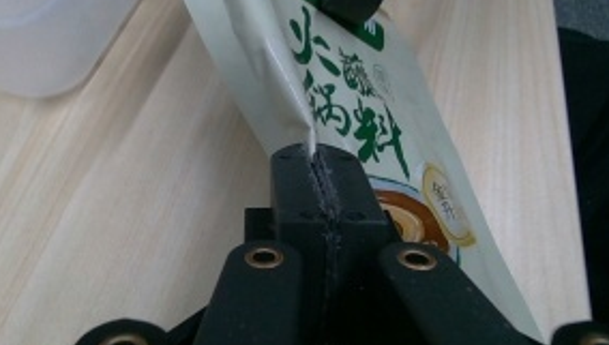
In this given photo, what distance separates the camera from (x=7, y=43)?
0.158 m

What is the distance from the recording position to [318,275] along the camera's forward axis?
0.269ft

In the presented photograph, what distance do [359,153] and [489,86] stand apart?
0.338ft

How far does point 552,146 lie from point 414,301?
0.537 ft

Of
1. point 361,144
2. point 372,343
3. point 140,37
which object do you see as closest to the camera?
point 372,343

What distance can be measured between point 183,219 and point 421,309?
126 mm

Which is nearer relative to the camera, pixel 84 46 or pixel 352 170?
pixel 352 170

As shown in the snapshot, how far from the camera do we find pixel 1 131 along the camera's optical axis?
0.187m

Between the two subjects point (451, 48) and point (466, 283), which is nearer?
point (466, 283)

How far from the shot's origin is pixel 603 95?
0.992ft

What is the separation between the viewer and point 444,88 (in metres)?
0.213

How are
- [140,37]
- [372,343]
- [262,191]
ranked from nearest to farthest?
[372,343], [262,191], [140,37]

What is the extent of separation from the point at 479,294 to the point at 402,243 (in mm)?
15

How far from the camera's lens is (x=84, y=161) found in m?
0.182

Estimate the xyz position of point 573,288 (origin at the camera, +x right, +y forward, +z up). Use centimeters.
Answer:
(9.3, 17.0, -4.0)

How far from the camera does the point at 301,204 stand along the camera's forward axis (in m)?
0.085

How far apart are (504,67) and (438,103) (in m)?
0.041

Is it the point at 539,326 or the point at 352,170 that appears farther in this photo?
the point at 539,326

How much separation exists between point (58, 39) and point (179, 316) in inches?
4.41

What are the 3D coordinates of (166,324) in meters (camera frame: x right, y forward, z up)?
(-0.046, 0.154, -0.051)

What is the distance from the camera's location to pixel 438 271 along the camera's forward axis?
72 millimetres

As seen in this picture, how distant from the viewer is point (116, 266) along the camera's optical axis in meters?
0.162

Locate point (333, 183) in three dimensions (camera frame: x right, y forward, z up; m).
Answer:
(0.005, 0.093, -0.002)
